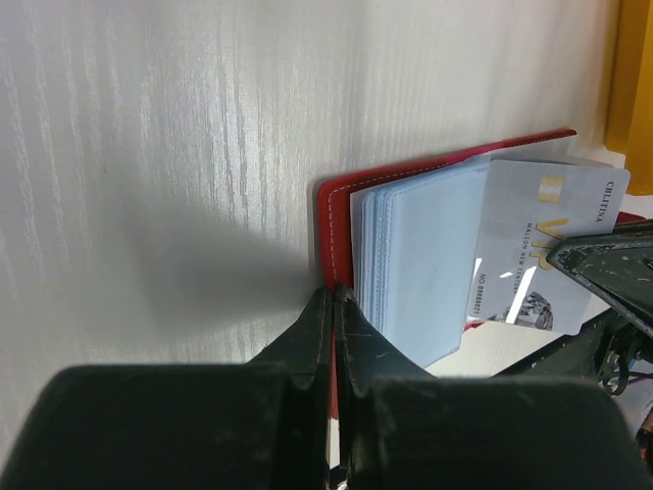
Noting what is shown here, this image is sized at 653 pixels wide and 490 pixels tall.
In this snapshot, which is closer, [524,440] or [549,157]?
[524,440]

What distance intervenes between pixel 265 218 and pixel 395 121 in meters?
0.057

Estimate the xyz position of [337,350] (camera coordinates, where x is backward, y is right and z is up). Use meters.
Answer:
(-0.089, 0.001, -0.023)

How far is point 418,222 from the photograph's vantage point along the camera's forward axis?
14.5 centimetres

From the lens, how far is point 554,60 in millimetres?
179

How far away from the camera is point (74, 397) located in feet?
0.107

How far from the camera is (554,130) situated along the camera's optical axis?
20.0cm

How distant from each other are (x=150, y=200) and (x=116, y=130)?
19 millimetres

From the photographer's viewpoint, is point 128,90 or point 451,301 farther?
point 451,301

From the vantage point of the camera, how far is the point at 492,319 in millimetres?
199

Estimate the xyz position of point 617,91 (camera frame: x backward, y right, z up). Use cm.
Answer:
(-21.2, 15.4, 8.3)

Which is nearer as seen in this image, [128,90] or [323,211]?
[128,90]

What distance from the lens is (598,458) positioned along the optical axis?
0.029m

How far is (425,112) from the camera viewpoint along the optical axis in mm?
145

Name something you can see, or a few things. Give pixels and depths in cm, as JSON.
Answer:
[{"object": "silver credit card", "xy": [524, 241], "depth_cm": 17.8}]

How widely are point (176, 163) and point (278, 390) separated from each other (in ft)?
0.271

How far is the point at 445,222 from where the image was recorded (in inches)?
6.08
